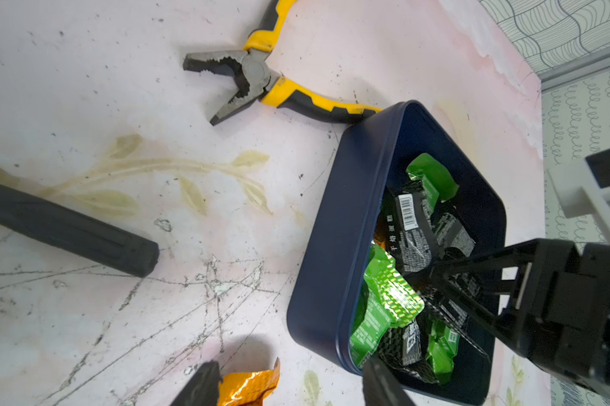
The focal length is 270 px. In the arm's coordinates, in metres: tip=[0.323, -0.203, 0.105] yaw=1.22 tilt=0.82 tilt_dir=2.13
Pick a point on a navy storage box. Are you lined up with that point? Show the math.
Navy storage box: at (381, 143)
Where the gripper would land if lowered straight down: (213, 328)
Offset right in the picture: about 0.095 m
Offset up in the picture: about 0.115 m
Picture right, in the arm's axes = (cos(yaw), sin(yaw)) = (cos(1.22), sin(1.22)) = (0.344, 0.939)
Picture up, in the arm's axes = (-sin(yaw), cos(yaw)) = (-0.939, 0.344)
Move = offset right * picture right + offset up * picture up = 0.095 * (0.344, 0.939) + 0.115 * (-0.939, 0.344) = (-0.075, 0.129) m
Goal = tip + move = (0.323, -0.203) + (-0.075, 0.129) = (0.248, -0.074) m
Length of the move = sqrt((-0.075)^2 + 0.129^2) = 0.149 m
Lined up (within 0.02 m)? 0.149 >= 0.02, so no
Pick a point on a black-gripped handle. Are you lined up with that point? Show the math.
Black-gripped handle: at (48, 222)
Where the gripper would land if lowered straight down: (213, 328)
Offset right in the picture: about -0.080 m
Offset up in the picture: about 0.054 m
Picture right, in the arm's axes = (cos(yaw), sin(yaw)) = (cos(1.22), sin(1.22)) = (0.344, 0.939)
Picture up, in the arm's axes = (-sin(yaw), cos(yaw)) = (-0.939, 0.344)
Move = offset right * picture right + offset up * picture up = -0.080 * (0.344, 0.939) + 0.054 * (-0.939, 0.344) = (-0.078, -0.057) m
Goal = tip + move = (0.323, -0.203) + (-0.078, -0.057) = (0.245, -0.260) m
Length of the move = sqrt((-0.078)^2 + (-0.057)^2) = 0.097 m
Lined up (within 0.02 m)? 0.097 >= 0.02, so no
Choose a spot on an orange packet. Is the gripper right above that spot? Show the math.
Orange packet: at (244, 388)
Where the gripper would land if lowered straight down: (213, 328)
Offset right in the picture: about 0.014 m
Offset up in the picture: about -0.029 m
Picture right, in the arm's axes = (cos(yaw), sin(yaw)) = (cos(1.22), sin(1.22)) = (0.344, 0.939)
Picture up, in the arm's axes = (-sin(yaw), cos(yaw)) = (-0.939, 0.344)
Move = offset right * picture right + offset up * picture up = 0.014 * (0.344, 0.939) + (-0.029) * (-0.939, 0.344) = (0.032, 0.003) m
Goal = tip + move = (0.323, -0.203) + (0.032, 0.003) = (0.355, -0.200) m
Length of the move = sqrt(0.032^2 + 0.003^2) = 0.032 m
Lined up (within 0.02 m)? 0.032 >= 0.02, so no
